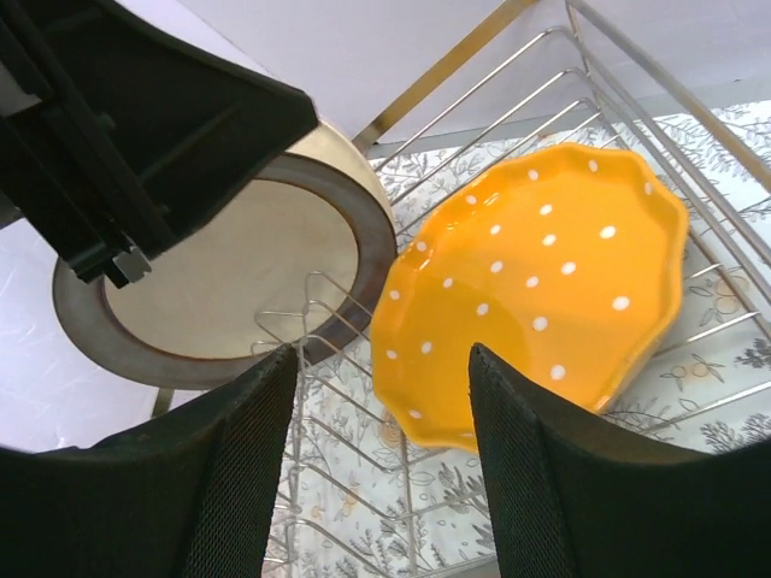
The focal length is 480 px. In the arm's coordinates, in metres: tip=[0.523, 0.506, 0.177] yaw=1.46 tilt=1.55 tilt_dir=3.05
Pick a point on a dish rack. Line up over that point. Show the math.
Dish rack: pixel (608, 111)
Spot straight below the gripper: (598, 467)
Error right in the picture ≈ 0.077 m
Error up in the picture ≈ 0.223 m
Picture right, in the arm's axes = (cos(yaw), sin(yaw)) = (cos(1.46), sin(1.46)) = (0.111, 0.994)
Picture up, in the arm's axes = (-sin(yaw), cos(yaw)) = (-0.994, 0.111)
Move = error right × picture right + error up × picture up = 0.077 × (0.111, 0.994) + 0.223 × (-0.994, 0.111) = (-0.213, 0.101) m
Goal = tip + move = (0.523, 0.506) + (-0.213, 0.101) = (0.310, 0.607) m
Distance to move = √((-0.213)² + 0.101²) = 0.236 m
Already lined up (within 0.02 m)? 0.236 ≥ 0.02, so no
